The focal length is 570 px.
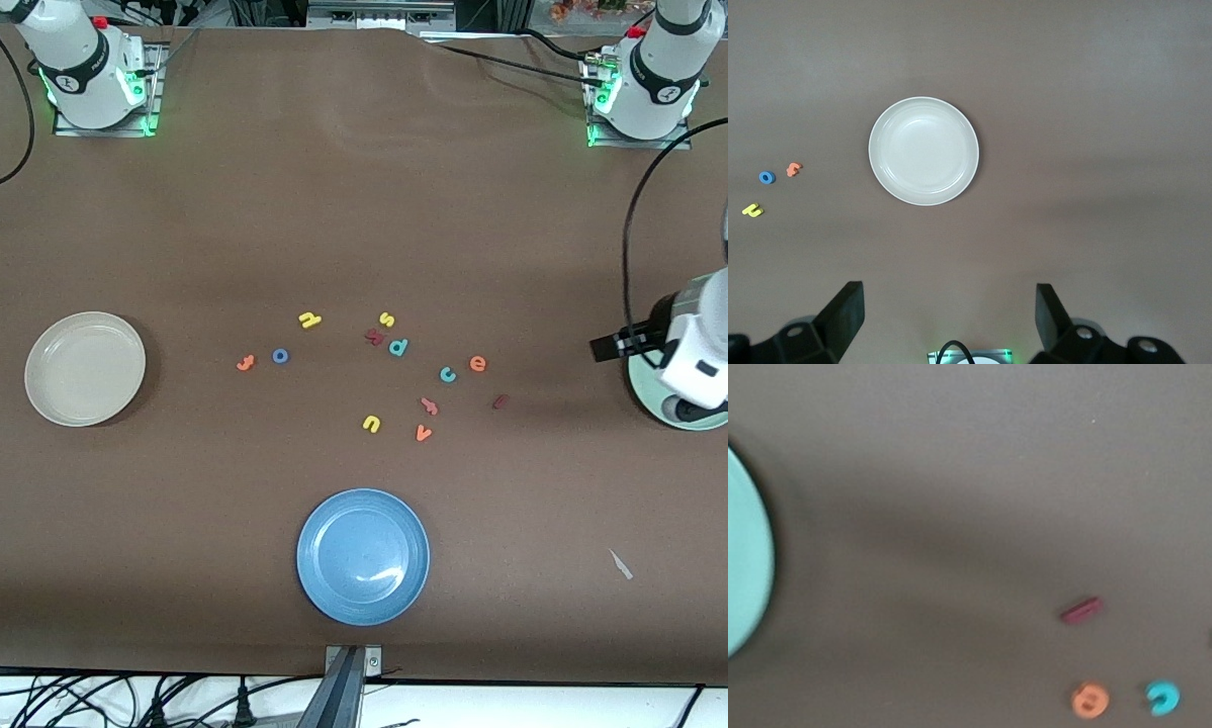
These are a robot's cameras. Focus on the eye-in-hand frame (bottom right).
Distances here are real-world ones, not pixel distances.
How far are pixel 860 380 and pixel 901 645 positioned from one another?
0.587 feet

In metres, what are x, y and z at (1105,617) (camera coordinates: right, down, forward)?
(0.097, 0.051, 0.409)

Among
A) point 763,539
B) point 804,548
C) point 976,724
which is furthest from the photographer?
point 976,724

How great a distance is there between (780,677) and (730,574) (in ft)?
0.28

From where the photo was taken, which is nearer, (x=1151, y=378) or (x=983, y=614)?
(x=1151, y=378)

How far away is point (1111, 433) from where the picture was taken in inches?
14.95

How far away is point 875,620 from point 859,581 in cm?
3.0

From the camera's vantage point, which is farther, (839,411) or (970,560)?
(970,560)

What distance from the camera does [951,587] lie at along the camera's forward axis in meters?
0.40

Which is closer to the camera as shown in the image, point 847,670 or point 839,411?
point 839,411

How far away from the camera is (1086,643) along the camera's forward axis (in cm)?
41.2

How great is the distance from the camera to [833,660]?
0.41 m

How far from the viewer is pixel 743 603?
37.7cm

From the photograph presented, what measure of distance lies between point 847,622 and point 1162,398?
0.26m

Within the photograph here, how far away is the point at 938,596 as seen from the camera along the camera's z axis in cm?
39.9

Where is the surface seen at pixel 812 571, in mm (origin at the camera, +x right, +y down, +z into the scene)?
(-109, 18, 390)

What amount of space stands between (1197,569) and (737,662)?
1.105 ft

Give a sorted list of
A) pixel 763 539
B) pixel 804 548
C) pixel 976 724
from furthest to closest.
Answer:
1. pixel 976 724
2. pixel 804 548
3. pixel 763 539

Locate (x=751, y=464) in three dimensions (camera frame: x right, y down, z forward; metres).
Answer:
(-0.142, -0.053, 0.372)

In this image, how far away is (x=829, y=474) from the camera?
37.6 cm

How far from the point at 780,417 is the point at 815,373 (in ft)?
0.12

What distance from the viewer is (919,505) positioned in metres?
0.38

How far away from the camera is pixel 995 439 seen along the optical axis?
0.38 m
